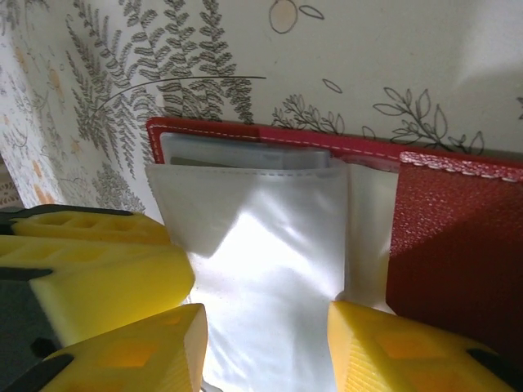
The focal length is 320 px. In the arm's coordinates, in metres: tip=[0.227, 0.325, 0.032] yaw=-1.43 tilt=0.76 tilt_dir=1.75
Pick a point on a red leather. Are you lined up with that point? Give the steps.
Red leather: pixel (458, 237)
Spot straight below the gripper: (295, 293)
Gap right in the picture ≈ 0.038 m
Gap up in the picture ≈ 0.037 m
Picture right, in the arm's axes = (cos(yaw), sin(yaw)) = (cos(-1.43), sin(-1.43)) = (0.140, -0.990)
Picture up, in the arm's axes = (-sin(yaw), cos(yaw)) = (0.990, 0.140)
Move = gap right * picture right + gap up * picture up = 0.038 * (0.140, -0.990) + 0.037 * (0.990, 0.140) = (0.042, -0.032) m
Goal = tip + move = (0.227, 0.325) + (0.042, -0.032) = (0.269, 0.293) m
Length of the move = sqrt(0.042^2 + (-0.032)^2) = 0.053 m
Lined up (within 0.02 m)? 0.053 >= 0.02, so no
